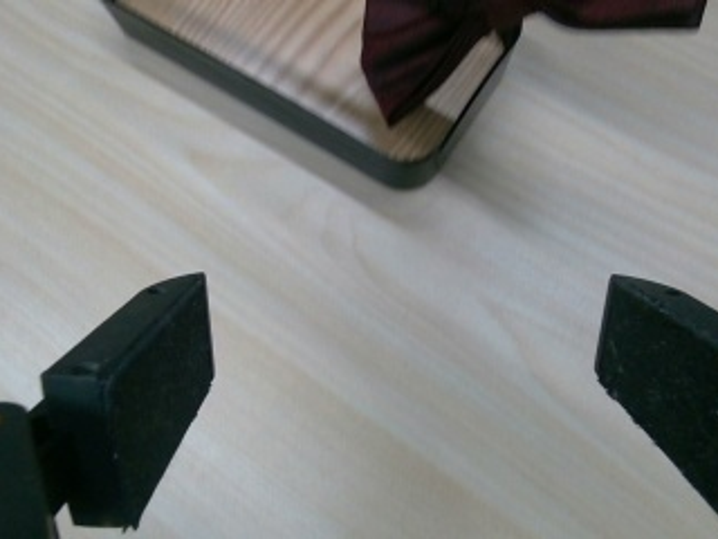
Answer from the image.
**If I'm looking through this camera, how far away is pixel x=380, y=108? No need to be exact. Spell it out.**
Two hundred twenty millimetres

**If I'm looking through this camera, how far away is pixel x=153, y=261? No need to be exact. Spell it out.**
Two hundred thirty millimetres

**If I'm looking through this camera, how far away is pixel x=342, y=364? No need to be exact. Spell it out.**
Two hundred thirteen millimetres

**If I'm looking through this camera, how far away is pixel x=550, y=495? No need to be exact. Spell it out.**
One hundred ninety-five millimetres

